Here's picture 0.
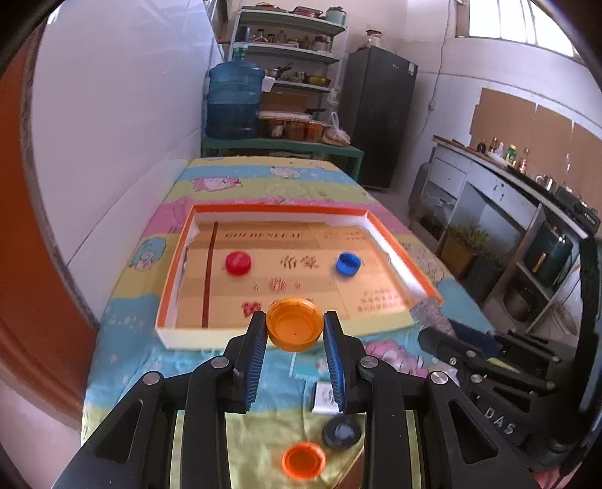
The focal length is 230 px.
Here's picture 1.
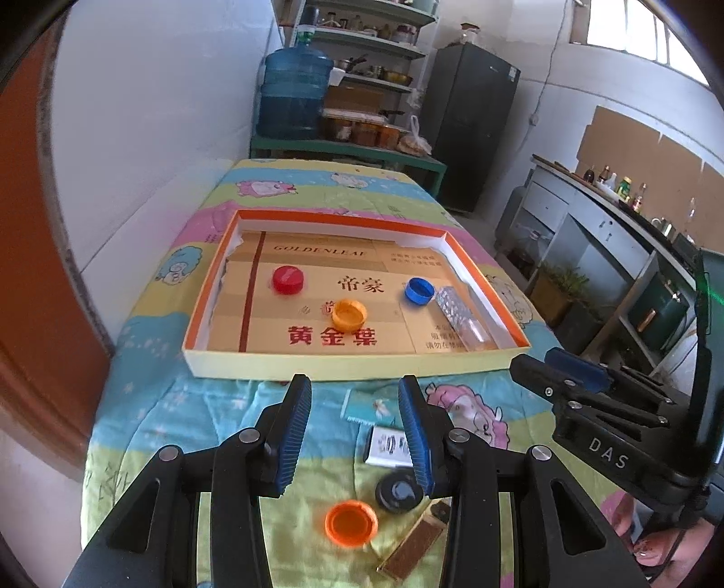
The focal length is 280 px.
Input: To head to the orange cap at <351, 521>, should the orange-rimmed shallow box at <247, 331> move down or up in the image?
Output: Down.
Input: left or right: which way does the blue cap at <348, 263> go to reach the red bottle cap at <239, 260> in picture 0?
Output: Left.
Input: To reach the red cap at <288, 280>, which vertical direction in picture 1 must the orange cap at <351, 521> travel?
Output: Up.
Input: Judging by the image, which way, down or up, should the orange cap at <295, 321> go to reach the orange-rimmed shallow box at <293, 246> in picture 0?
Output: Up.
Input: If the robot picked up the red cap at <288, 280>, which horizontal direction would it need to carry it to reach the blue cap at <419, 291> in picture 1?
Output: Right.
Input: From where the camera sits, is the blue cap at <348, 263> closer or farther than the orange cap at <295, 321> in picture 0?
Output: Farther.
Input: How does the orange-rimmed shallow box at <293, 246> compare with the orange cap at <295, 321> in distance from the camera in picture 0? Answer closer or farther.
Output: Farther.
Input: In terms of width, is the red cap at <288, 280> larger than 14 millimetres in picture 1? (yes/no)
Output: Yes.
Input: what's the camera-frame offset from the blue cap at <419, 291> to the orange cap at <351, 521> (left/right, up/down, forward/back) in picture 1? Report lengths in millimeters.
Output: Left by 72 millimetres, down by 148 millimetres, back by 170 millimetres.
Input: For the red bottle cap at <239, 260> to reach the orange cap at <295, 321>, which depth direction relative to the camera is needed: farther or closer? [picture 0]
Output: Closer.
